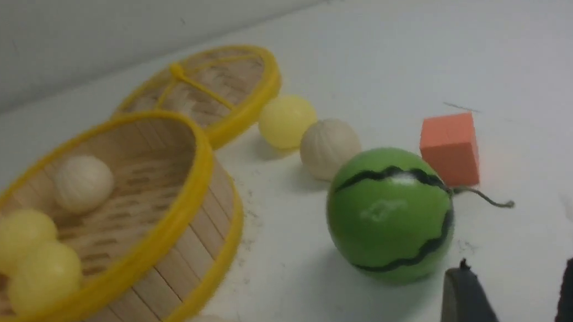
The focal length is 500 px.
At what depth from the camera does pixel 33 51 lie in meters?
0.805

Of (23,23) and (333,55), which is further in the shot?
(23,23)

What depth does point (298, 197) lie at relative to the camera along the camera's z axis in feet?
1.326

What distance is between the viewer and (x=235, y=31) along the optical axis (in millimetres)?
771

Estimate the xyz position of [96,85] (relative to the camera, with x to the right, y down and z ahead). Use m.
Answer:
(-0.292, -0.116, 0.803)

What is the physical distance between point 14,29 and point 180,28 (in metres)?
0.247

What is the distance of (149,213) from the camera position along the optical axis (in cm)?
42.3

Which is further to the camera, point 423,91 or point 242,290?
point 423,91

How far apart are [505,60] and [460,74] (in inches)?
1.54

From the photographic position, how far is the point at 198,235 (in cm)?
35.3

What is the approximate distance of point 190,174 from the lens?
1.188 ft

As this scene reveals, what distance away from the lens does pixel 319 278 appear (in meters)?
0.331

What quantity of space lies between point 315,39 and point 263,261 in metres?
0.357

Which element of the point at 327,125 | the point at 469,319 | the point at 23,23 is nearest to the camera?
the point at 469,319

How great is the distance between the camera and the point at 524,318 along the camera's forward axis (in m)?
0.250

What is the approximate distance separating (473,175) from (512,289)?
8.9 cm

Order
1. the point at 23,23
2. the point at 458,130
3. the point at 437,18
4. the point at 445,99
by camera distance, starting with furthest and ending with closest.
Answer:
1. the point at 23,23
2. the point at 437,18
3. the point at 445,99
4. the point at 458,130

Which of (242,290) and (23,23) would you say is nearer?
(242,290)

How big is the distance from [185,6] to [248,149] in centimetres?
35.0

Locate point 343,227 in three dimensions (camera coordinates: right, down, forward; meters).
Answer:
(0.032, 0.037, 0.273)

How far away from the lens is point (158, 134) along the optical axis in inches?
18.51

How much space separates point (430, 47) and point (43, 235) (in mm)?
396

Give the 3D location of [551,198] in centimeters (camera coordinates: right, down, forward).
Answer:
(16.3, 2.3, 30.0)
